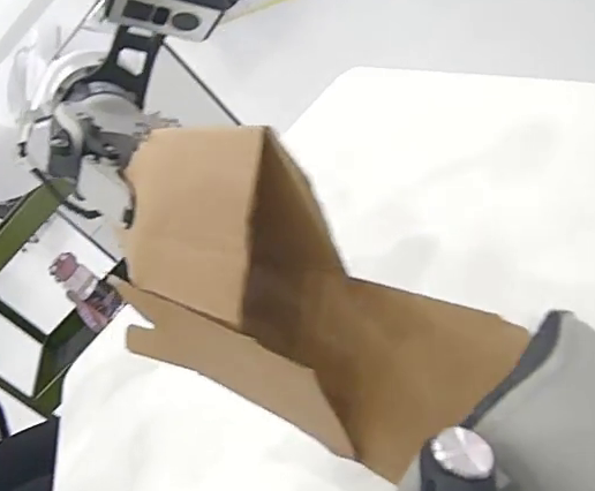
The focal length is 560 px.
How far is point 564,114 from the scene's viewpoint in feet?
1.36

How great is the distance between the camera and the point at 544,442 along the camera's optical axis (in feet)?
0.28

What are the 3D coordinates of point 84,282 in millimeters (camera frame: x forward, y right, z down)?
(1242, -503, 82)

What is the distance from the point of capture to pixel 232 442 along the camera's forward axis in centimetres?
41.5

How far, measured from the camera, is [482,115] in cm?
47.6

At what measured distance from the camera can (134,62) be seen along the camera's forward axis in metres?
0.39

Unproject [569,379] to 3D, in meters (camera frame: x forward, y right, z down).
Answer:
(0.093, 0.043, 0.021)

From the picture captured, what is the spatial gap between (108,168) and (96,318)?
103.2 centimetres

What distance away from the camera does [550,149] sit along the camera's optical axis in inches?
15.86

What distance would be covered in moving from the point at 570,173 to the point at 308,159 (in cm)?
31.3

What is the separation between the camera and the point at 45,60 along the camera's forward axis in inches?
16.13

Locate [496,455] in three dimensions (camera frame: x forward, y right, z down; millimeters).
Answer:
(86, 30, 32)

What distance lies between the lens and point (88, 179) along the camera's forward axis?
316 mm

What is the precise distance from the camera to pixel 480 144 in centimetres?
45.5
